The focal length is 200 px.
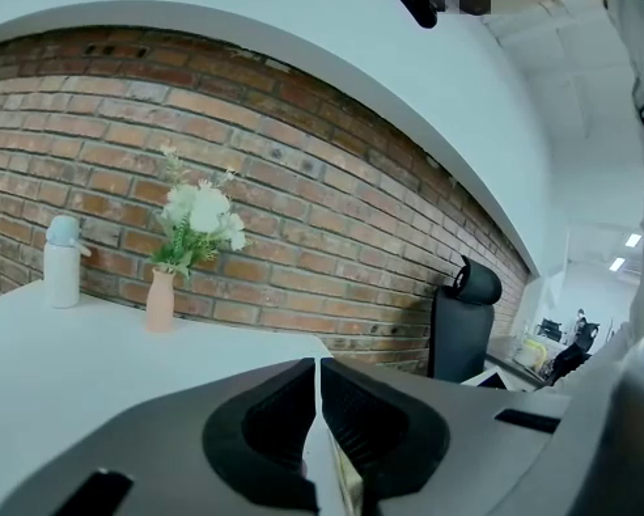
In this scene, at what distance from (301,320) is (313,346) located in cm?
8.0

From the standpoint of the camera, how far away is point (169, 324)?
33.7 cm

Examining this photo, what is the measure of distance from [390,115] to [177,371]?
76.2cm

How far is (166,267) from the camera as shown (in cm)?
30.5

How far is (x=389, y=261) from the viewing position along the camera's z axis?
0.64 m

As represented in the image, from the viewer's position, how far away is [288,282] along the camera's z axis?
0.51 metres

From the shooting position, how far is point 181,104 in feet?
1.07

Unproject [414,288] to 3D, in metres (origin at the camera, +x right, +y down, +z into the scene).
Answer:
(0.351, 0.116, 0.713)

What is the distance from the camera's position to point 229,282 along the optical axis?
17.44 inches

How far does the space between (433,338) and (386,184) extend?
0.53m

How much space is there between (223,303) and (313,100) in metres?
0.58

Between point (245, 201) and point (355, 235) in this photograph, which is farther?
point (355, 235)

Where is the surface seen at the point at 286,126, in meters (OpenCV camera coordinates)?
(-0.087, -0.328, 0.437)

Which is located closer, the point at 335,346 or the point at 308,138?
the point at 308,138

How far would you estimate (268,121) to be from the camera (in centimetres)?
41.7

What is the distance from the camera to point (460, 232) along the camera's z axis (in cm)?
79.5

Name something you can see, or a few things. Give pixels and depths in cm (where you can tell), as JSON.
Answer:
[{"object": "brick wall", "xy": [326, 219], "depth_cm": 52.1}, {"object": "bottle", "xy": [60, 263]}, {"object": "black chair", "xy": [467, 321], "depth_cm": 67.3}, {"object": "flowers", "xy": [194, 221], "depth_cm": 22.4}]

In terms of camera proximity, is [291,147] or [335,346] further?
[335,346]
